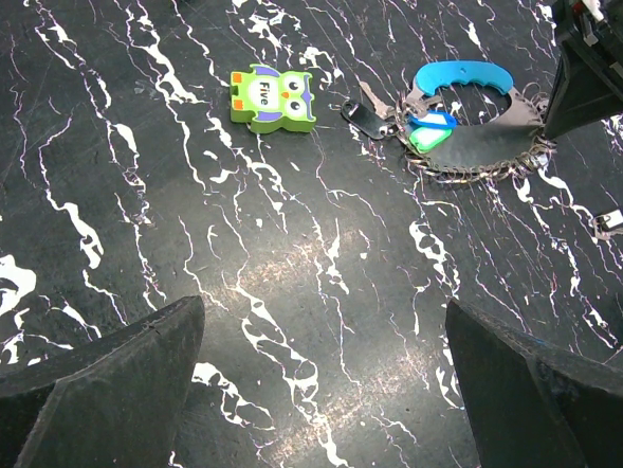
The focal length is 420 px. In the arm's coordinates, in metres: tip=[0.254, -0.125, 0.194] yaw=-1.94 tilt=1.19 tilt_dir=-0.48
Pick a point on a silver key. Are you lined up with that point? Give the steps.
Silver key: pixel (385, 111)
Spot straight below the gripper: (262, 347)
Error right in the image ~ 0.101 m
Error up in the image ~ 0.220 m
Image right, in the arm's axes = (cos(yaw), sin(yaw)) = (cos(-1.94), sin(-1.94)) = (-0.361, -0.933)
Image up, in the arm's axes = (-sin(yaw), cos(yaw)) = (0.933, -0.361)
Move = error right * image right + error up * image up = 0.101 * (-0.361, -0.933) + 0.220 * (0.933, -0.361) = (0.169, -0.174) m
New position = tip + move = (0.254, -0.125) + (0.169, -0.174) = (0.423, -0.299) m
Length of the move = sqrt(0.169**2 + (-0.174)**2) = 0.243 m
Lined up (within 0.02 m)? 0.243 >= 0.02, so no
